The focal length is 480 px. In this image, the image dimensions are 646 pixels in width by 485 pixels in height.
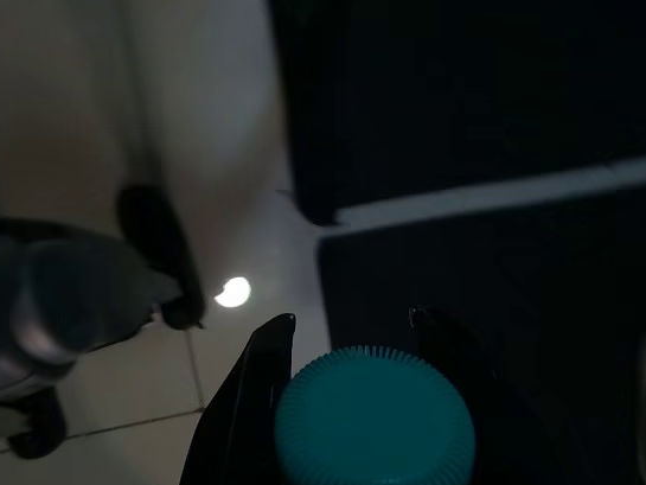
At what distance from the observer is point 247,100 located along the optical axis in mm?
601

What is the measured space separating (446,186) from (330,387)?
0.60 metres

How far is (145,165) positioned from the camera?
1.942 ft

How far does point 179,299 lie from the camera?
60.3cm

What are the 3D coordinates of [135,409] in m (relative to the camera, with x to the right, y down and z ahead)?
(-0.246, 0.219, 0.622)

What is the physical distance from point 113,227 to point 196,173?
0.12m

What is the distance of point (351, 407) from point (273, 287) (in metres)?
0.56

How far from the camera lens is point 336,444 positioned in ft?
0.21

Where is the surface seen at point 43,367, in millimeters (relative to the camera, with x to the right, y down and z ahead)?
(-163, 72, 274)

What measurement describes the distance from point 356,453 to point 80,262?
29.2cm

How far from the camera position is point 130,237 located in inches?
23.16

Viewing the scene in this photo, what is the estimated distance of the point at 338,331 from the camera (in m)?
0.65

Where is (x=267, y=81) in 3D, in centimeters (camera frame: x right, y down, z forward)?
(-7.0, -20.3, 60.2)

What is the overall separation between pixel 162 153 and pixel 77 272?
32.4 cm

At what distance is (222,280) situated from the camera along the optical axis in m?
0.62

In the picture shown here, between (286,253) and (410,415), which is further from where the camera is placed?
(286,253)

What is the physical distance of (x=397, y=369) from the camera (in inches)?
2.88

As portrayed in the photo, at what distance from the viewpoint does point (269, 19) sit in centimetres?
59.5

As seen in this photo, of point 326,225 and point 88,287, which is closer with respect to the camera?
point 88,287

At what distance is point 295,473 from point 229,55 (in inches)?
23.75

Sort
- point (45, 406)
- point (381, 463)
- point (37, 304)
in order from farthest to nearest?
1. point (45, 406)
2. point (37, 304)
3. point (381, 463)

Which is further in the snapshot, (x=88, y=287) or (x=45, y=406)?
(x=45, y=406)

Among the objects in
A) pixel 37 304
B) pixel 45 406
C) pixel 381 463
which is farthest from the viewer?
pixel 45 406
